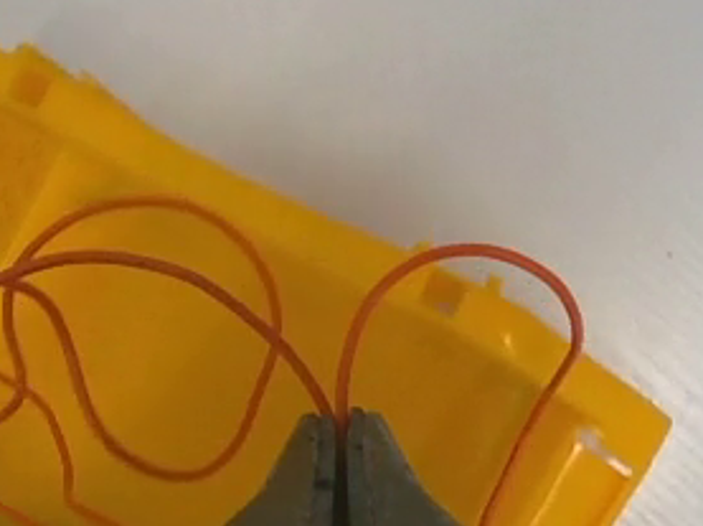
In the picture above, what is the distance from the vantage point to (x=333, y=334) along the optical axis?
25.3 cm

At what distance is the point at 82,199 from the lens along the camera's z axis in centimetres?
26.3

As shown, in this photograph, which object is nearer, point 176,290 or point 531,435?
point 531,435

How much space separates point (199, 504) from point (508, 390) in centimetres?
8.7

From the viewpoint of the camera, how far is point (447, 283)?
7.10 inches

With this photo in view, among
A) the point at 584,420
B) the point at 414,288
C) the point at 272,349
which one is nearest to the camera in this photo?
the point at 414,288

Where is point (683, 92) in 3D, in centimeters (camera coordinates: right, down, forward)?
(8.5, -4.3, 25.5)

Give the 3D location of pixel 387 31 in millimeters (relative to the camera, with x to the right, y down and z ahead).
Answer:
(9, -61, 265)

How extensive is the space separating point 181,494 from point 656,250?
0.450 feet

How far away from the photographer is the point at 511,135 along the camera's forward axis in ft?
0.849

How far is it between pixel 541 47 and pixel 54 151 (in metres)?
0.129

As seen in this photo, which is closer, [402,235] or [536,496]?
[536,496]

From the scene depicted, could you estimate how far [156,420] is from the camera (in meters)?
0.257

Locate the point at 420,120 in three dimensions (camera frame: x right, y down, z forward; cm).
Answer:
(1.8, -3.7, 26.2)

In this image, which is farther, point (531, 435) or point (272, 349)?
point (272, 349)

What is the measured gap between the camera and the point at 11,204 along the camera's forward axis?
25.4 cm

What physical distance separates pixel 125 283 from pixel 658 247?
13.8cm

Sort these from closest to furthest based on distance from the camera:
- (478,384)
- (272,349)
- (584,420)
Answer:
1. (584,420)
2. (478,384)
3. (272,349)

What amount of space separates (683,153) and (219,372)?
0.132m

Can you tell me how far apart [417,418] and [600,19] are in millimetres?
113

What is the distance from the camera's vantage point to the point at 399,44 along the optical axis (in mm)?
265

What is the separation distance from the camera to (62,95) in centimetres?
19.3

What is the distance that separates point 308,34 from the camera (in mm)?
268
